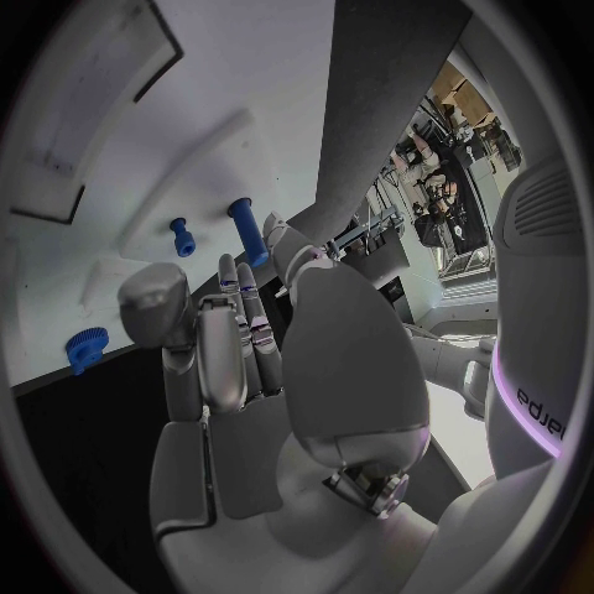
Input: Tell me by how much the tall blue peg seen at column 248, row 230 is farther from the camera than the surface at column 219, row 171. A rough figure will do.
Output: about 0.03 m
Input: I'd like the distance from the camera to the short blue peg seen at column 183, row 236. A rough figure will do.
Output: about 0.09 m
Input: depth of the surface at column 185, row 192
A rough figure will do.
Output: about 0.08 m
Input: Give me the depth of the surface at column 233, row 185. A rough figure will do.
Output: about 0.10 m
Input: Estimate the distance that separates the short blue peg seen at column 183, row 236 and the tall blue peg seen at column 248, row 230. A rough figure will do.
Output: about 0.05 m
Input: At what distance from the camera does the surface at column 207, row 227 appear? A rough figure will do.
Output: about 0.12 m
